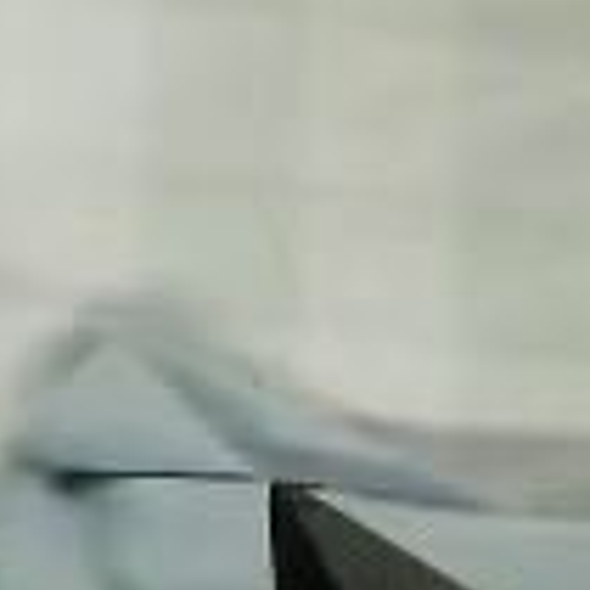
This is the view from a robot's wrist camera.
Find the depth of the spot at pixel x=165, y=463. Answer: approx. 31.4 cm
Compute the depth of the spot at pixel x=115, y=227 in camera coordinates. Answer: approx. 31.8 cm
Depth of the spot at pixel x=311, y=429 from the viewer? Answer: approx. 32.4 cm
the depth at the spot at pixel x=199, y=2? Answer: approx. 33.1 cm
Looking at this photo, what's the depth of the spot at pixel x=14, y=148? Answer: approx. 31.4 cm
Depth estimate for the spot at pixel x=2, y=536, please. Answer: approx. 30.3 cm
